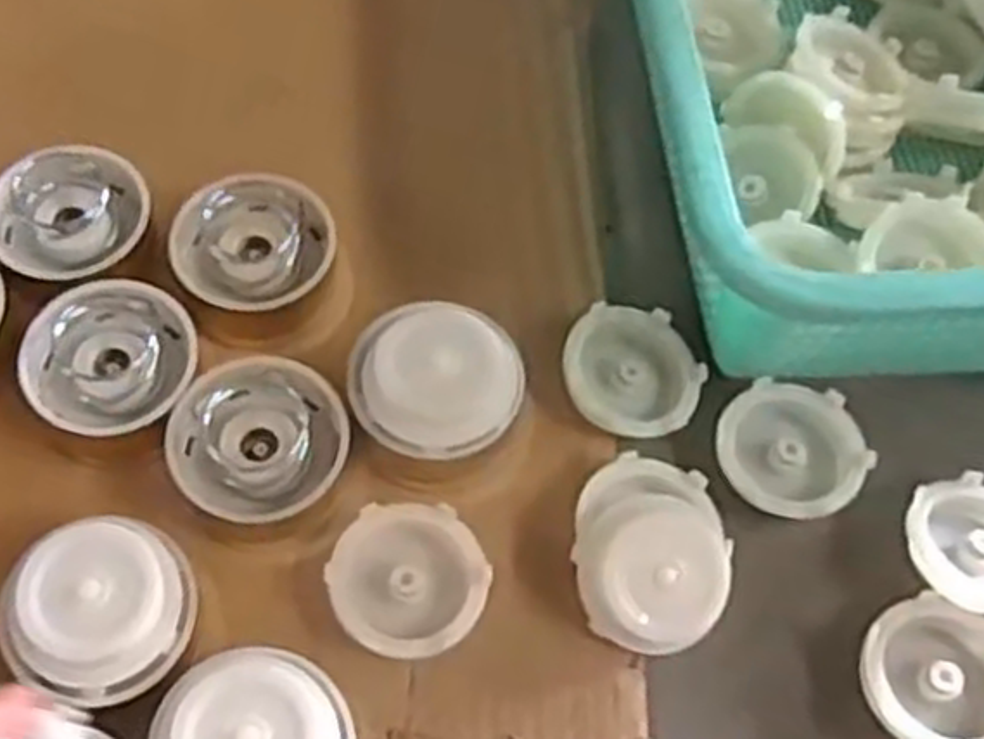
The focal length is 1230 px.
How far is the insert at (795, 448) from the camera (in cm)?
48.9
